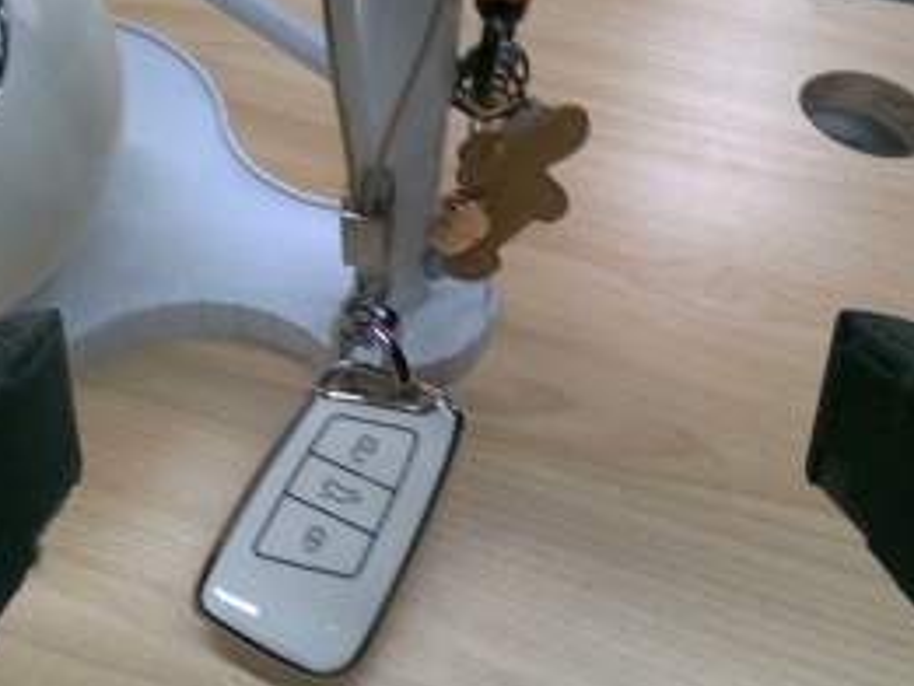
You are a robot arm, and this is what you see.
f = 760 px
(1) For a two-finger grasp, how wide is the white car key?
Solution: Around 4cm, I'd say.
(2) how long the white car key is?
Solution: 6cm.
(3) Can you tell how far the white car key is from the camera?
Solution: Depth: 16cm.
